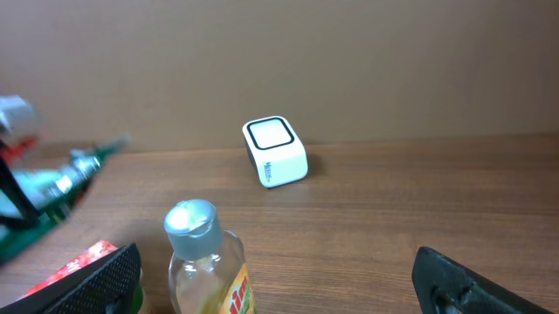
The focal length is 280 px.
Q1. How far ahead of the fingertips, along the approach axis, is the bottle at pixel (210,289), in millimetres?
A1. about 53 mm

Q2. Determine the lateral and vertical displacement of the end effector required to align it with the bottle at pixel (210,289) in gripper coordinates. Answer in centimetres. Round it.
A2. left 4 cm, down 8 cm

